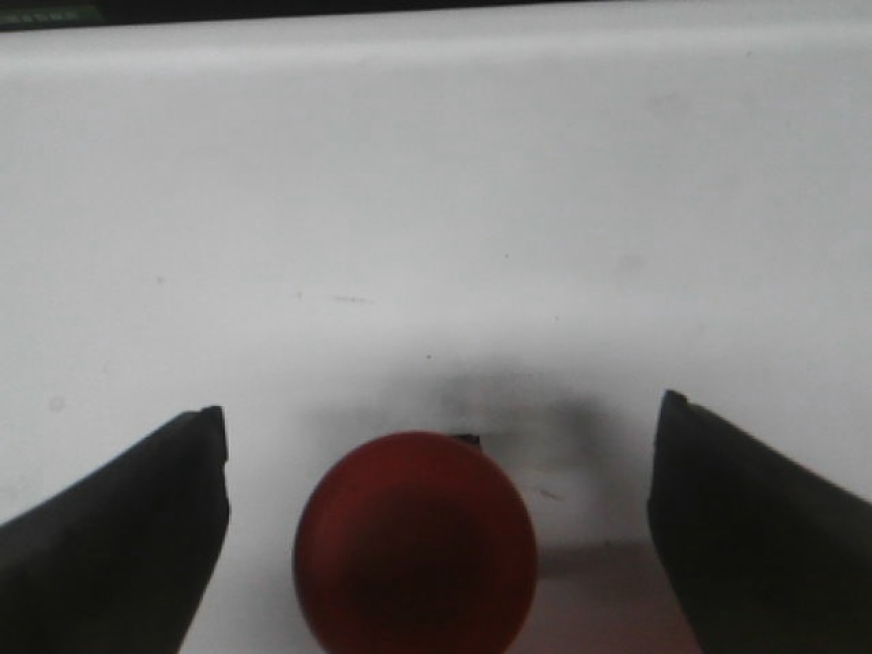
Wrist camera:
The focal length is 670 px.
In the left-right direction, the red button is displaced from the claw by 3 mm left.
